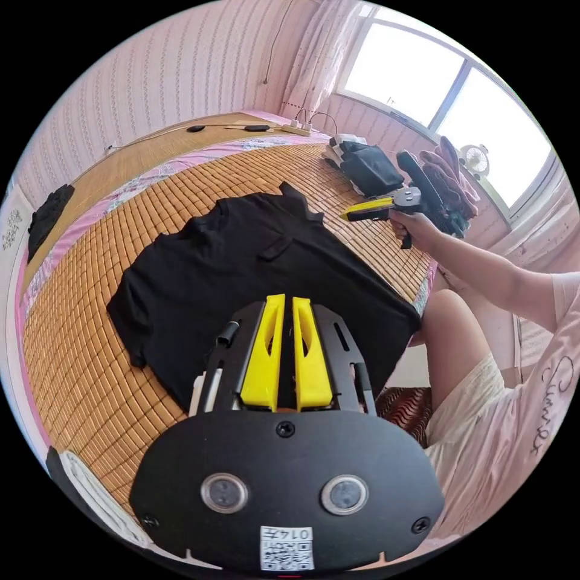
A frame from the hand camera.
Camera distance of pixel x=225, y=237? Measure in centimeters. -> 31.2
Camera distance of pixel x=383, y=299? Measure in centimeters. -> 32.6
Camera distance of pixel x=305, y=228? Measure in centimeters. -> 36.1
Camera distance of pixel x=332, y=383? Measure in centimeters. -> 6.5
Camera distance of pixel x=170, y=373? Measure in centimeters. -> 19.6
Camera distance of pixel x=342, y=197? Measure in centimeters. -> 46.5
